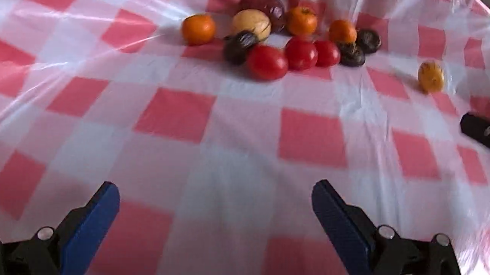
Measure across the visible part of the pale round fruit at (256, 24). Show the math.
Real size ≈ 4.4 cm
Opposite edges: (232, 19), (271, 28)
Size in pixels = √((271 - 232)² + (28 - 19)²) = 40 px
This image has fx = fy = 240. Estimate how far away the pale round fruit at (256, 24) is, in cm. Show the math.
Depth = focal length × real size / size in pixels = 240 × 4.4 / 40 = 26.4 cm
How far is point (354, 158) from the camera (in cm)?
16.0
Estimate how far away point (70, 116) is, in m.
0.19
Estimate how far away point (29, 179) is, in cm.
14.1
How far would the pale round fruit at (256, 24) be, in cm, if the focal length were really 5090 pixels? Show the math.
Depth = focal length × real size / size in pixels = 5090 × 4.4 / 40 = 559.9 cm
